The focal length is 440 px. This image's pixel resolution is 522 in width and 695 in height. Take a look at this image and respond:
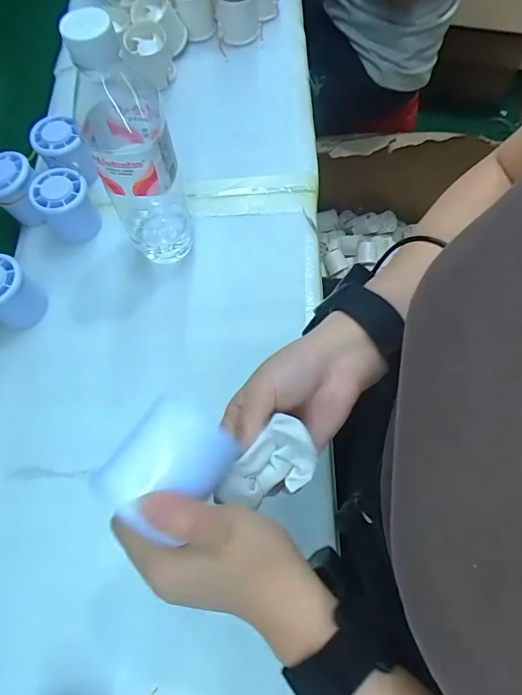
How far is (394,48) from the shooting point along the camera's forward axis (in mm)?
836

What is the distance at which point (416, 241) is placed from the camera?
0.297m

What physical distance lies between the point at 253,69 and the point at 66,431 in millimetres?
506

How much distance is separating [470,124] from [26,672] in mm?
1921

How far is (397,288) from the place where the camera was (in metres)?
0.281

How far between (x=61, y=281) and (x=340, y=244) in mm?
842

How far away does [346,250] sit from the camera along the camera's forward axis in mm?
1159

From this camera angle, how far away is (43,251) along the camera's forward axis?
0.473 meters

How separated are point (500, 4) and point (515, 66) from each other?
24.6cm

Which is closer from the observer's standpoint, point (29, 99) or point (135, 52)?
point (135, 52)

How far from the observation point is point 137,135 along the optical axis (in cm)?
37.7

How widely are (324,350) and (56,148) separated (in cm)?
37.9

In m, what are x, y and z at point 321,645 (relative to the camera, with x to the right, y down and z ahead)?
(0.028, 0.138, 0.202)

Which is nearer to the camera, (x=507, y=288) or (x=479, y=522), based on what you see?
(x=479, y=522)

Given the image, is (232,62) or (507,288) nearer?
(507,288)

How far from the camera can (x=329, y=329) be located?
0.274 metres

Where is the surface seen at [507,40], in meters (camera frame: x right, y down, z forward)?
(0.769, -0.959, 1.365)

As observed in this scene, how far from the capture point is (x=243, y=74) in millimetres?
577

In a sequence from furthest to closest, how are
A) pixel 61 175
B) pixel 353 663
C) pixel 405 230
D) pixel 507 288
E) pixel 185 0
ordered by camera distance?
pixel 405 230
pixel 185 0
pixel 61 175
pixel 353 663
pixel 507 288

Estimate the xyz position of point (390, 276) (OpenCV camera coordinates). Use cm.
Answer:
(8.6, -4.7, 29.0)

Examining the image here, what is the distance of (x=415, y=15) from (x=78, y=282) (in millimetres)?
786

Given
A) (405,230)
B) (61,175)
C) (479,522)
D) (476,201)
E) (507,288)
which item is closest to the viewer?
(479,522)

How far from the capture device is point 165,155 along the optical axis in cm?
34.6
